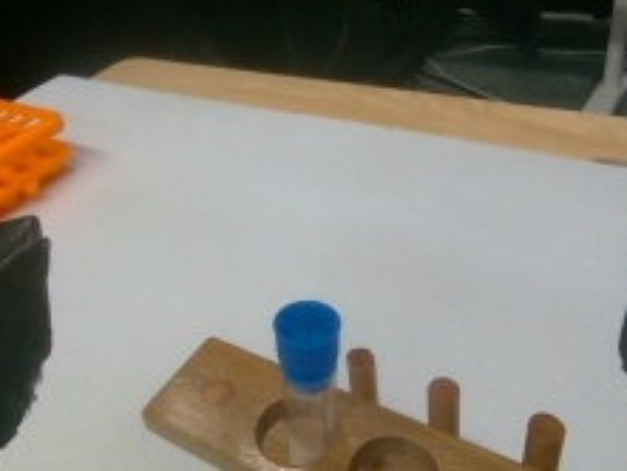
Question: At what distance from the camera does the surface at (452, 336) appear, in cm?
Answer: 30.1

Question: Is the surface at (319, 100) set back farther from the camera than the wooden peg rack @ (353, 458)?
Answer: yes

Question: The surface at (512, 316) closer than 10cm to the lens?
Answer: no

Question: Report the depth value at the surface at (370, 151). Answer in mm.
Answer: 440

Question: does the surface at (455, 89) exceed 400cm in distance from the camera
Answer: no

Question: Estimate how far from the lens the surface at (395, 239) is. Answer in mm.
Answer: 363

